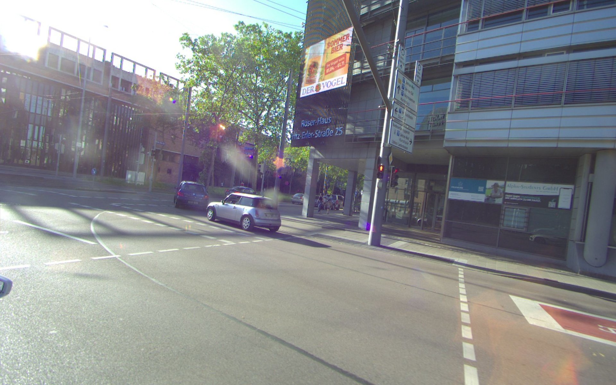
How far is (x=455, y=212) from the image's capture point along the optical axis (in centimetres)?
1551

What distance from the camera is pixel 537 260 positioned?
1307 centimetres

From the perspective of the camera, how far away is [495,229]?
14.4 metres

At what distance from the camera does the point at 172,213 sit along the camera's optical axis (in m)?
14.6

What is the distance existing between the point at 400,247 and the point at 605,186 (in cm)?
718

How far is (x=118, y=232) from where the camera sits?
8.27 m

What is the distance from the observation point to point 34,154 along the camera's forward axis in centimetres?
4354

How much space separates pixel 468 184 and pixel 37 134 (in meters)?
53.8

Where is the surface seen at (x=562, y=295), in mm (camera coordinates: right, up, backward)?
(6556, -2335, -8195)

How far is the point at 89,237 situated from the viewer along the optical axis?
721 centimetres

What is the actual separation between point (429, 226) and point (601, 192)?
563 inches

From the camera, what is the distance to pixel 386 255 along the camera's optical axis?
36.4ft

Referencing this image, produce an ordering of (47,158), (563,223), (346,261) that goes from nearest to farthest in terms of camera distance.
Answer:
(346,261)
(563,223)
(47,158)

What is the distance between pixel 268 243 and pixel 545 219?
456 inches

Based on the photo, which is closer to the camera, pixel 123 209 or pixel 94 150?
pixel 123 209

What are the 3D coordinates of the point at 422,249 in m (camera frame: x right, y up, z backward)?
(4.63, -1.92, -12.98)

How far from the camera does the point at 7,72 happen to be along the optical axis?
150 feet

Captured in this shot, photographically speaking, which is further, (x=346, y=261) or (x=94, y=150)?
(x=94, y=150)

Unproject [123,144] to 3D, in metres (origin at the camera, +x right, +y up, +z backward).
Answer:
(-31.35, 9.26, -53.47)

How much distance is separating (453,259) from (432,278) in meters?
4.23

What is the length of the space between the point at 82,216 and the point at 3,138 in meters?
49.2

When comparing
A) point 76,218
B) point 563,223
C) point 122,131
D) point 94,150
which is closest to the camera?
point 76,218

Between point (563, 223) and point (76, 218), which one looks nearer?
point (76, 218)
